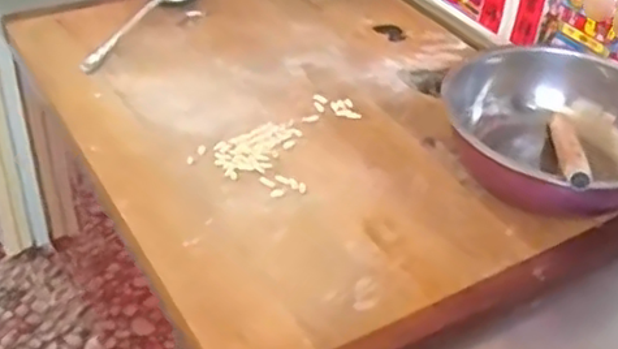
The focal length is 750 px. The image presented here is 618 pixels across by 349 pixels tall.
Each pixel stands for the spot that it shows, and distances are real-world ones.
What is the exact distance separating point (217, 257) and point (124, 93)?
0.357 m

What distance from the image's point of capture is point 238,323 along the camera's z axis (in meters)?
0.708

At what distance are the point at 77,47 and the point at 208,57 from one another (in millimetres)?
248

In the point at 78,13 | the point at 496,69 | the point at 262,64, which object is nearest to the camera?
the point at 496,69

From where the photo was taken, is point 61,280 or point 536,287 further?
point 61,280

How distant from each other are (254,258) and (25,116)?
122.5cm

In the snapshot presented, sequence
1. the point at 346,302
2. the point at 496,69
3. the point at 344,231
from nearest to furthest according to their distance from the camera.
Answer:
the point at 346,302
the point at 344,231
the point at 496,69

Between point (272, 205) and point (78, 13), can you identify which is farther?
point (78, 13)

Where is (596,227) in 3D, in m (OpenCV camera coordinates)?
(0.321, 0.059, 0.850)

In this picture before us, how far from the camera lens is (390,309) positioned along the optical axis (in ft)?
2.415

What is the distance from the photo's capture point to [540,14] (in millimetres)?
1059

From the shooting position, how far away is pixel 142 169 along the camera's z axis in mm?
867

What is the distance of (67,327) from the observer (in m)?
1.800

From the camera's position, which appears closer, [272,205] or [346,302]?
[346,302]

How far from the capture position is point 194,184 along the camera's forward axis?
0.863 m

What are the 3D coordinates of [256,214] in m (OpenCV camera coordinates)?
(-0.058, 0.044, 0.840)

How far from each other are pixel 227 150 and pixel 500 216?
329 millimetres

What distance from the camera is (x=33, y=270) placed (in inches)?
76.34

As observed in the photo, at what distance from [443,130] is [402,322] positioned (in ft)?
1.068

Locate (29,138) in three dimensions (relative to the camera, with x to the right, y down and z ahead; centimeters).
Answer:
(-70.1, -9.0, 187.6)

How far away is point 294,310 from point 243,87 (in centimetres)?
41.0

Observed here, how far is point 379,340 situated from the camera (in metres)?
0.699

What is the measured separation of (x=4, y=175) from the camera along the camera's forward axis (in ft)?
6.599
